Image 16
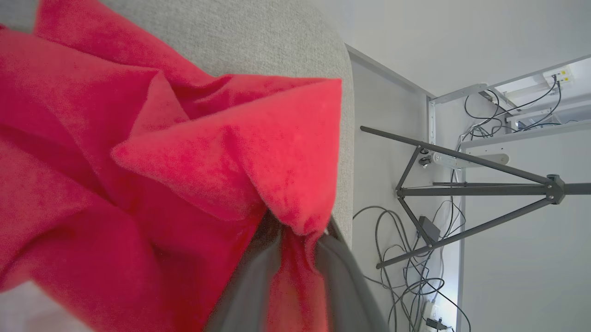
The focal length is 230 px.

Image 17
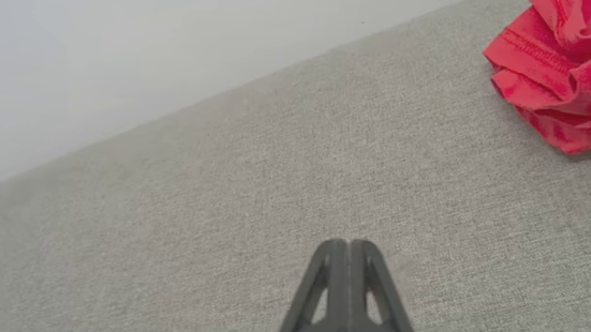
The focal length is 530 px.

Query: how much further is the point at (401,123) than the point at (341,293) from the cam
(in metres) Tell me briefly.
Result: Around 0.206 m, I think.
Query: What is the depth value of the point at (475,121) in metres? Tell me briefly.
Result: 0.268 m from the camera.
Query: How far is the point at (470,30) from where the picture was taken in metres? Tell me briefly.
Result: Maybe 0.345 m.
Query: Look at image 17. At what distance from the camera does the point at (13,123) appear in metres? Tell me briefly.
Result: Roughly 0.731 m.
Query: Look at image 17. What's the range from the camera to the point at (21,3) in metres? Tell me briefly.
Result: Around 0.635 m.
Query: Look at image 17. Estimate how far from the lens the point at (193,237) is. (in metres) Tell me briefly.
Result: Roughly 0.300 m.
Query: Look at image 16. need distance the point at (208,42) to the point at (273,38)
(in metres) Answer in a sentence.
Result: I get 0.072 m.
